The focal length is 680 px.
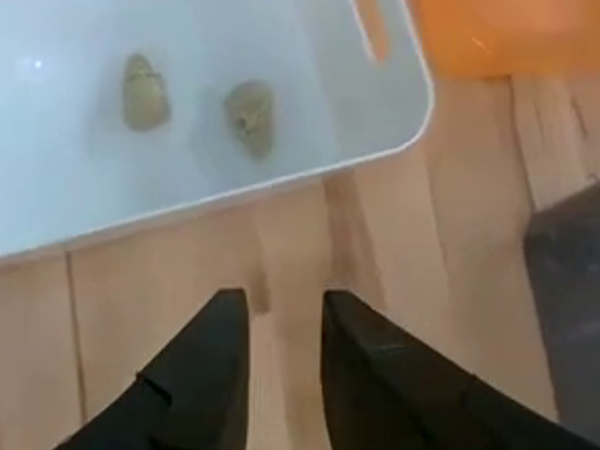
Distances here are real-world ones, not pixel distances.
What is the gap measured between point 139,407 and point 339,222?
260 mm

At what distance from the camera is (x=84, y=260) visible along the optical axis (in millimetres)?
288

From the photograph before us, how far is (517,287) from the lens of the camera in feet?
1.13

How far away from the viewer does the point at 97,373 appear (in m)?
0.28

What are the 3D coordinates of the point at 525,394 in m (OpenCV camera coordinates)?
(0.106, 0.080, 0.335)

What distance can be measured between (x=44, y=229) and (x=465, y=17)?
0.21 m

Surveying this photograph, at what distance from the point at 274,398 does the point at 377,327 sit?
21.9cm

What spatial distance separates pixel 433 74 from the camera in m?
0.35

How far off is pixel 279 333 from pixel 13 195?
0.429 ft

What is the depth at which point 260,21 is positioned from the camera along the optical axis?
0.33 meters

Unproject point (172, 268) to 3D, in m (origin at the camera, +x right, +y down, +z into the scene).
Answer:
(-0.057, 0.019, 0.298)

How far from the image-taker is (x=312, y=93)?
32.7 centimetres

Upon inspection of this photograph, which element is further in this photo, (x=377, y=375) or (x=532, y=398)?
(x=532, y=398)

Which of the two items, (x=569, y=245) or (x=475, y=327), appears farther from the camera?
(x=475, y=327)

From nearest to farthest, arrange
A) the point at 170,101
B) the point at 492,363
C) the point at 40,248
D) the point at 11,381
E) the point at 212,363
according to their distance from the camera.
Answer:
1. the point at 212,363
2. the point at 40,248
3. the point at 11,381
4. the point at 170,101
5. the point at 492,363

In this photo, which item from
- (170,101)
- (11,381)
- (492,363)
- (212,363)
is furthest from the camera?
(492,363)

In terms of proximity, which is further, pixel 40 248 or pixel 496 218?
pixel 496 218

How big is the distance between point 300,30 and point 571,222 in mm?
154

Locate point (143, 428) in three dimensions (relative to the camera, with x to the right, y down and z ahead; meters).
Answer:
(-0.015, 0.019, 0.063)

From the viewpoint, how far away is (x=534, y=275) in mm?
343

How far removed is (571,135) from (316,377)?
18.7 cm

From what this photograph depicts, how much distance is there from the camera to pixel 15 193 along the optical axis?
0.922 feet

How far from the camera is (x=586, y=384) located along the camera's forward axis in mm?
314
